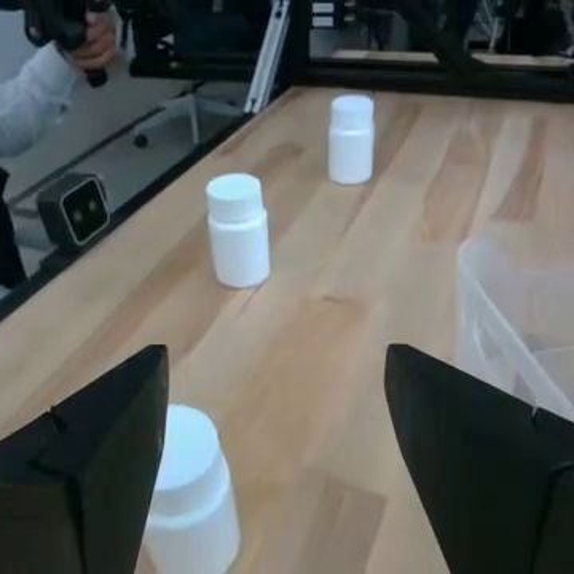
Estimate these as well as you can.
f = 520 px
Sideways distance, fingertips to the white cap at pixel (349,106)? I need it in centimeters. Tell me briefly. Just about 8.3 cm to the right.
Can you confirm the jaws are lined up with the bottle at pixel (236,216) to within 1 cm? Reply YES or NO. NO.
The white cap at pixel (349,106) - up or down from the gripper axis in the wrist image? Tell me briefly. Go up.
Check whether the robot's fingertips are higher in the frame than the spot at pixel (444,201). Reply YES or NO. NO.
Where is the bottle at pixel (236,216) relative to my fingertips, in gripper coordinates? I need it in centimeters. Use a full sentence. Go 1.3 cm to the left, 2.1 cm down and 23.7 cm forward.
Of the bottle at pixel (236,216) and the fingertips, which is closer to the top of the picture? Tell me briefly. The bottle at pixel (236,216) is nearer the top of the picture than the fingertips.
